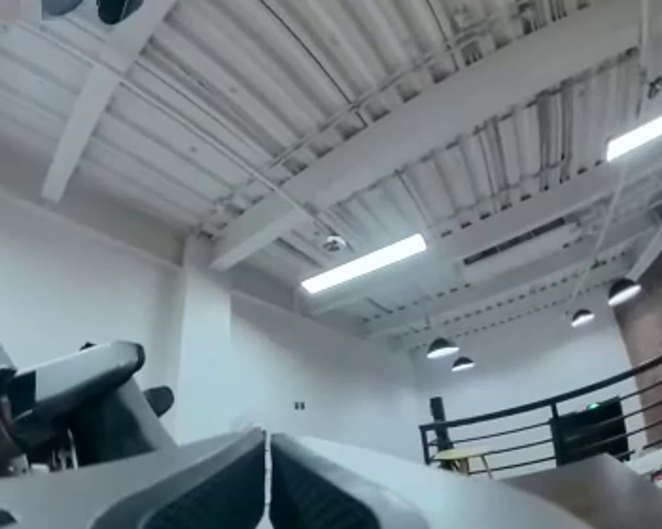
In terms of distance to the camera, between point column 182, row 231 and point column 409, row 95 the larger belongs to point column 182, row 231.
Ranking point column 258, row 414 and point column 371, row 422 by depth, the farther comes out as point column 371, row 422.
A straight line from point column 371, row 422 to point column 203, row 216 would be 3.9 metres long.
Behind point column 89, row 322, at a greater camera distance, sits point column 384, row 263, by 0.8 metres.
